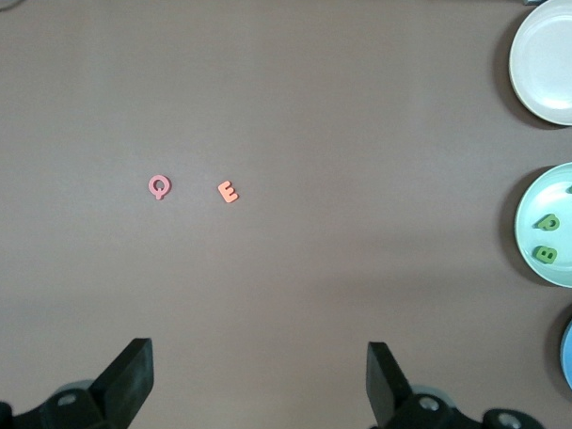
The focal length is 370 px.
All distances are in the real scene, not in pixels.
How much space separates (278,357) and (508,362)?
0.380 m

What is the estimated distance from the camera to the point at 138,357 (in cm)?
13.5

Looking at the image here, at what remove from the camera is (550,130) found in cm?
59.0

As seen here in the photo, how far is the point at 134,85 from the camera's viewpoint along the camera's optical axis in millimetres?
582

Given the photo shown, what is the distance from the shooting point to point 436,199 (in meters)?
0.589

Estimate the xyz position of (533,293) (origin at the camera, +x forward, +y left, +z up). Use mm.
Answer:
(593, -407, -130)

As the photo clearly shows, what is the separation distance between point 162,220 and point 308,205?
236 millimetres

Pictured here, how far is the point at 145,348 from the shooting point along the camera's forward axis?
14.1cm

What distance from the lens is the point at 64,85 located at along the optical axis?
58.1 cm

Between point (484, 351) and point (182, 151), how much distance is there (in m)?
0.590

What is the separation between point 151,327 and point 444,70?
0.630 metres

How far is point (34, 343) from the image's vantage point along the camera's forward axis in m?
0.586

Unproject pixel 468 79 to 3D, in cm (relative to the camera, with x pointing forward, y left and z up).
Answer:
(58.7, -29.4, 21.7)

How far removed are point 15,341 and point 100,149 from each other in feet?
1.136

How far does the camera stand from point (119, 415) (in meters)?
0.119

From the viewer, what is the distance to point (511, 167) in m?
0.590

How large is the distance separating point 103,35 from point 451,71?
55.9 centimetres

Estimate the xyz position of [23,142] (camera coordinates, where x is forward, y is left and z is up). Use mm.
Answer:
(581, 422, 116)
